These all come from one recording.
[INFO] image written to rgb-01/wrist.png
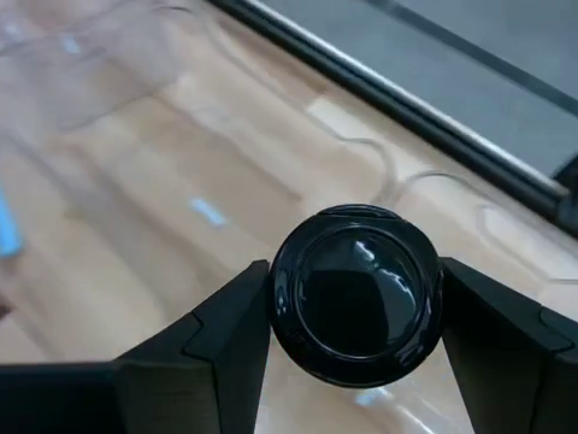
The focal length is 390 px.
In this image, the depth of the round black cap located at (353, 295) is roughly 92 mm.
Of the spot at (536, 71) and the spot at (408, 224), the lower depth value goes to the spot at (408, 224).
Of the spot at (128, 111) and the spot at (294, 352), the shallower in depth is the spot at (294, 352).
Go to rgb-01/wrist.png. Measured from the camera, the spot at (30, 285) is 353 mm away.
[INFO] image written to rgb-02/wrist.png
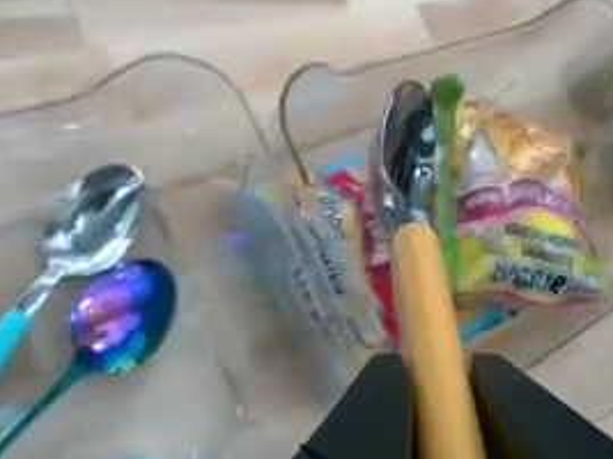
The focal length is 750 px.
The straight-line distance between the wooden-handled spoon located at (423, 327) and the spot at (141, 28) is 357 mm.
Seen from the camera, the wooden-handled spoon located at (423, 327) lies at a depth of 103 mm.
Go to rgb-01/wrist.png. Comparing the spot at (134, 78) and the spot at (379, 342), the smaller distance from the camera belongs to the spot at (379, 342).
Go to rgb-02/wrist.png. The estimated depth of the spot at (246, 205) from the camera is 402 mm.
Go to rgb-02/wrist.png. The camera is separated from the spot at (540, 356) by 462 mm.
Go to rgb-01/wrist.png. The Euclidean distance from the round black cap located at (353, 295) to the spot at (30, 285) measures 352 mm.
